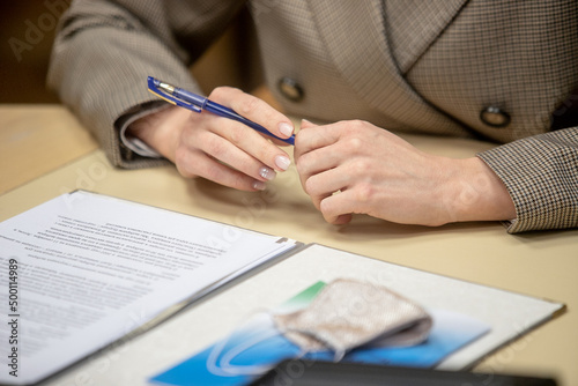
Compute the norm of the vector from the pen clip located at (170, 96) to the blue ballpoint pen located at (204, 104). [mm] 29 millimeters.
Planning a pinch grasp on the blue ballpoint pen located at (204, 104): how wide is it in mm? 11 millimeters.
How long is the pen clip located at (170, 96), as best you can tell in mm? 46 millimeters.
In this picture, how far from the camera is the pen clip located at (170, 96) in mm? 737 millimeters.
